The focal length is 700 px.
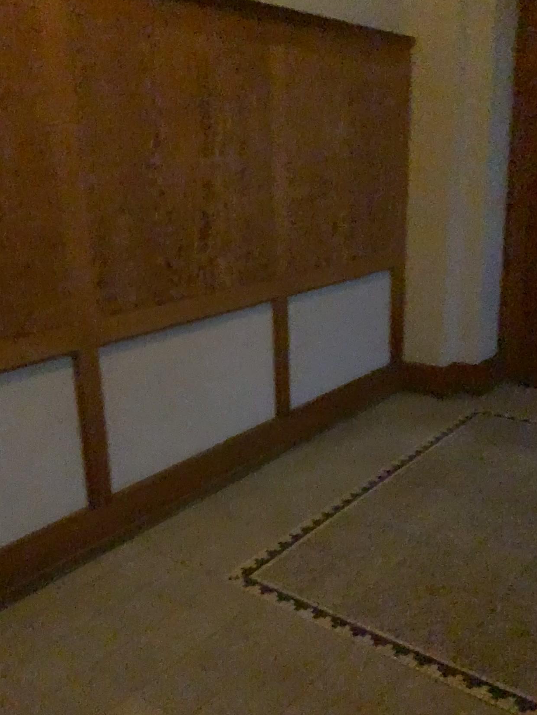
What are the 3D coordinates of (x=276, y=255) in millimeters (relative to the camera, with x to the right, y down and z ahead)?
(38, -519, 3561)

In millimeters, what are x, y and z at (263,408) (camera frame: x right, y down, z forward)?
(-29, 272, 3681)

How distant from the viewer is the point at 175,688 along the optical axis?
6.93ft

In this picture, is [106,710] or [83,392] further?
[83,392]

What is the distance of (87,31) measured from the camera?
249 cm

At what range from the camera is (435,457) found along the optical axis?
3755 millimetres

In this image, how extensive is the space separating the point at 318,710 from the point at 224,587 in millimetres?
706

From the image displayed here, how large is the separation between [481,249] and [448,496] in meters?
1.99

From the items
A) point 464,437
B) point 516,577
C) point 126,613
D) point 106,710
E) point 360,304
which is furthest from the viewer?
point 360,304

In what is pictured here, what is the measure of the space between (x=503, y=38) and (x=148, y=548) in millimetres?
3729

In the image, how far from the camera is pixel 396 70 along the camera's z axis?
13.9 ft

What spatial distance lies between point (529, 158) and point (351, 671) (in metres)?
3.54

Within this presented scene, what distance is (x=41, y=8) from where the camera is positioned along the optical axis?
2337 millimetres

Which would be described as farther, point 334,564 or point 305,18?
point 305,18

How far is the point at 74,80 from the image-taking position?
97.3 inches

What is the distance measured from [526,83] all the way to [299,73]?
69.6 inches

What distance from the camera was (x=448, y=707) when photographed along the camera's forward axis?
2.02 metres

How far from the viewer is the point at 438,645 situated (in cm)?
228

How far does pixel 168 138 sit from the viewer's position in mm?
2865

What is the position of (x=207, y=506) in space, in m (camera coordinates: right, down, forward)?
(-0.28, 0.70, 3.26)

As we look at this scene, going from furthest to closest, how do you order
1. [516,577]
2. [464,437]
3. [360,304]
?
1. [360,304]
2. [464,437]
3. [516,577]

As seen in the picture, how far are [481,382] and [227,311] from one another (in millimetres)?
2231

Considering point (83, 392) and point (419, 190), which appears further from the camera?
point (419, 190)
